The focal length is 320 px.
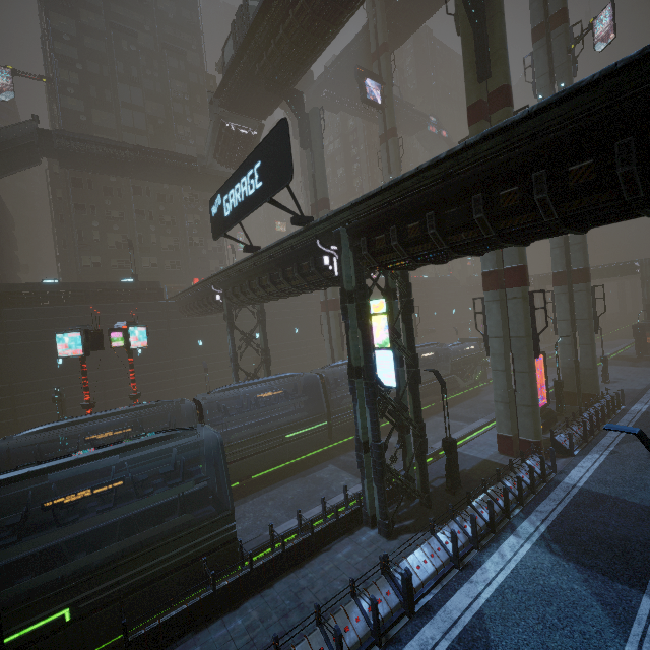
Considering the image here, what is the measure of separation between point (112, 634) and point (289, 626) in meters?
5.17

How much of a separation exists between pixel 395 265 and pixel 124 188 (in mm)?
42547

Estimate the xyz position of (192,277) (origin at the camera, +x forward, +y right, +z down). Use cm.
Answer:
(4538, -1850, -659)

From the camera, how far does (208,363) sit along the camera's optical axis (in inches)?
1385

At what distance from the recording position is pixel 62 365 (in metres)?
27.9

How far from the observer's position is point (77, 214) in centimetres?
3678

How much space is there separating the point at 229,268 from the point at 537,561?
62.3 ft

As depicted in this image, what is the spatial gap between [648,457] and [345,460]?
16.0 m

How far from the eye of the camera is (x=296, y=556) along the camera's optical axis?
1152cm

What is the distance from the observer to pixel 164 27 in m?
45.5

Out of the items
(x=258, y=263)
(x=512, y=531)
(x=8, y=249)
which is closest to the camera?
(x=512, y=531)

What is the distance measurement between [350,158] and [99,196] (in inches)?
1884

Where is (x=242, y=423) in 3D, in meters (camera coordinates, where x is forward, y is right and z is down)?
(21.23, -5.41, 6.40)

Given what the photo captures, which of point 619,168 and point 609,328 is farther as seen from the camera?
point 609,328

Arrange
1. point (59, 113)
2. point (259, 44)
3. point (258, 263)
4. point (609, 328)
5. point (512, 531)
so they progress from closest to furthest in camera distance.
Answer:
point (512, 531) → point (258, 263) → point (259, 44) → point (59, 113) → point (609, 328)

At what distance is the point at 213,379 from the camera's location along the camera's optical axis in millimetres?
35500

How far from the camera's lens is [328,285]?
15648 mm

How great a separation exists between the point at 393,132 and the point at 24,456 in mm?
45220

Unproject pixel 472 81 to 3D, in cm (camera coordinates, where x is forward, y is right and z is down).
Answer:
(1738, 790, -1300)

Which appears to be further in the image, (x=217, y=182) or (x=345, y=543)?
(x=217, y=182)

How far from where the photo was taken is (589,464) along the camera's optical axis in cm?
1612

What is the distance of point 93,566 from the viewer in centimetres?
1041

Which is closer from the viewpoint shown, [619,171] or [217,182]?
[619,171]
